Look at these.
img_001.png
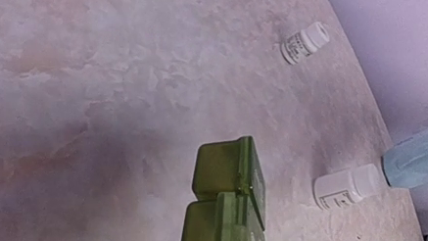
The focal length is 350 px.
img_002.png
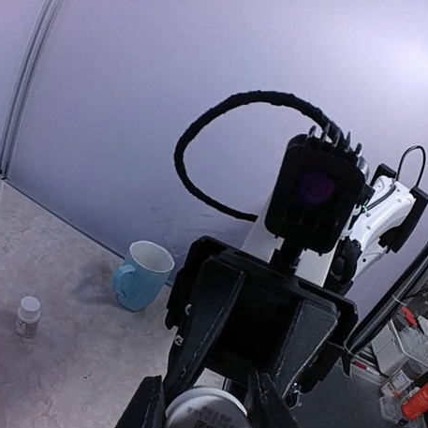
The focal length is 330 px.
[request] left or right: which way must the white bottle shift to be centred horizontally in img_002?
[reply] right
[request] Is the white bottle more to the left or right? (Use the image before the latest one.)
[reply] right
